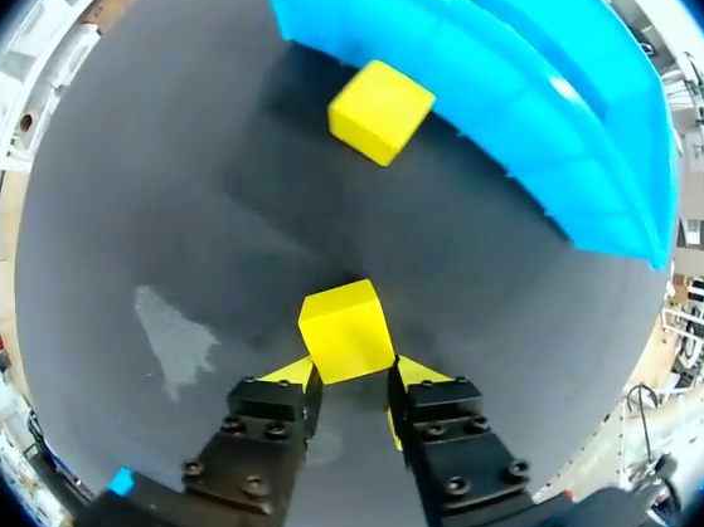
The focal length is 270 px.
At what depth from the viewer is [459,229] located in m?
0.124

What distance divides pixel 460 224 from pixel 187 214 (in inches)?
5.45

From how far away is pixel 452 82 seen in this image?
80 mm

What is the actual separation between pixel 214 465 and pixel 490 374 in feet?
0.498

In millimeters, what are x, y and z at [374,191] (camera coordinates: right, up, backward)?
(10, 33, -120)

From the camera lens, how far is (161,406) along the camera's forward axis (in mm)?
127

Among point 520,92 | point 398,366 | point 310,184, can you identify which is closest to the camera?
point 520,92

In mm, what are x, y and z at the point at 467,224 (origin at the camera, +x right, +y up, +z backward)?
(59, 20, -124)

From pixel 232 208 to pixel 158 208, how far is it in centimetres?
4.7

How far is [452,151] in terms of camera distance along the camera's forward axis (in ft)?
0.390

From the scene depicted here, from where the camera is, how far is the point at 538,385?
0.471ft

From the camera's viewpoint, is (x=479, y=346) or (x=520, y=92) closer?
(x=520, y=92)

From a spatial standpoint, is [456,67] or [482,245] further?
[482,245]

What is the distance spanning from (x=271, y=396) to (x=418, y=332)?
82 millimetres

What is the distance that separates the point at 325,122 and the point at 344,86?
0.077ft

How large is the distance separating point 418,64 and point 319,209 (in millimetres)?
78

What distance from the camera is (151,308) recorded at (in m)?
0.119

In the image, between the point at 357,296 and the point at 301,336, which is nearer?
the point at 357,296

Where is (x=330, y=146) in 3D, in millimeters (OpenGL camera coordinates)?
(-10, 55, -116)

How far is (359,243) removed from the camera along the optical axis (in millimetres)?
122

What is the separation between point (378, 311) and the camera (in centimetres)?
8.9

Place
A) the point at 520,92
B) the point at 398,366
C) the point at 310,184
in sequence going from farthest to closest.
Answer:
1. the point at 310,184
2. the point at 398,366
3. the point at 520,92

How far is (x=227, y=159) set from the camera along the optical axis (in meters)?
0.113
